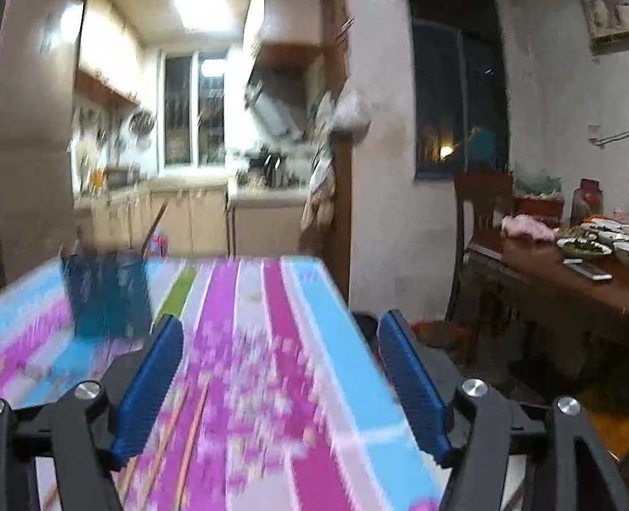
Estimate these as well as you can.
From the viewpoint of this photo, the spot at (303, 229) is 1.85 metres away.
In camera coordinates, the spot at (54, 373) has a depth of 0.37 metres.
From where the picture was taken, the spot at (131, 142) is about 3.20 metres away.
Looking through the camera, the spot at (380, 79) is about 1.58 metres away.
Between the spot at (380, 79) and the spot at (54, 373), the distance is 1.75 metres.
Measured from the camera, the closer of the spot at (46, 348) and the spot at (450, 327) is the spot at (46, 348).
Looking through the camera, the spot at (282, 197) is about 1.92 metres away.
